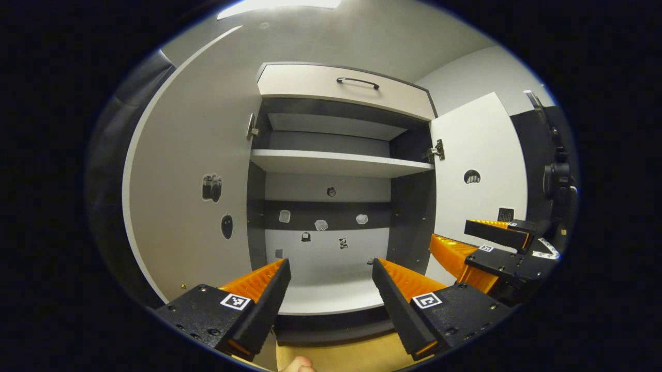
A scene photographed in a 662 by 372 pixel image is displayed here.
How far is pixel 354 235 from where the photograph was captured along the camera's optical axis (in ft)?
1.778

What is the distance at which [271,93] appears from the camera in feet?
0.977

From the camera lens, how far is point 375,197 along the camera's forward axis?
0.553 metres

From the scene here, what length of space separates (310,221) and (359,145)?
33.2 centimetres

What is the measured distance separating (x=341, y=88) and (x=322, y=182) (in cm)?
32.2

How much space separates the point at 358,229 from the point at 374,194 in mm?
148

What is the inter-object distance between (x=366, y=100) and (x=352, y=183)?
0.301 m

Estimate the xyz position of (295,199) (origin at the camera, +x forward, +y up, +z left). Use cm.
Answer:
(51.3, -3.8, 10.9)

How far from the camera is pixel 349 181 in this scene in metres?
0.539

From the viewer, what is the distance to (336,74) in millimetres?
322

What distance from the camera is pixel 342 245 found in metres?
0.536

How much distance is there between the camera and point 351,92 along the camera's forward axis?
0.327 metres

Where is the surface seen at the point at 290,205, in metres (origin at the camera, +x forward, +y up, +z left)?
(0.511, -0.060, 0.124)

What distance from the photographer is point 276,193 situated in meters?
0.503

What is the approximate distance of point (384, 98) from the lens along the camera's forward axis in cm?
34.1

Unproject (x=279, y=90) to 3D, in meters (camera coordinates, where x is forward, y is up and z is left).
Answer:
(0.300, 0.252, 0.114)

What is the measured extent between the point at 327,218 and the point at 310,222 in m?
0.056
